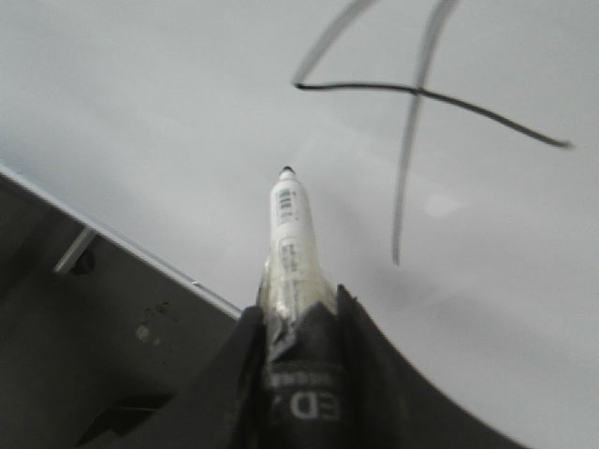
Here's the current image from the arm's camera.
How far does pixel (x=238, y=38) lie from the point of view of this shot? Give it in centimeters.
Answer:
I'd say 25.3 cm.
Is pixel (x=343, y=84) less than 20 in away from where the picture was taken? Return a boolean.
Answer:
true
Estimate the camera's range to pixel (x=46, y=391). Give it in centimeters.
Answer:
It's 114.5 cm away.
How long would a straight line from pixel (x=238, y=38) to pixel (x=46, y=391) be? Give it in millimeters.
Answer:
Estimated: 1192 mm.
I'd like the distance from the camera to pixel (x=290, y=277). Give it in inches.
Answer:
About 4.4 in from the camera.
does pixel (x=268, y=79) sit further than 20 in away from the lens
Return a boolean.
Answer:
false
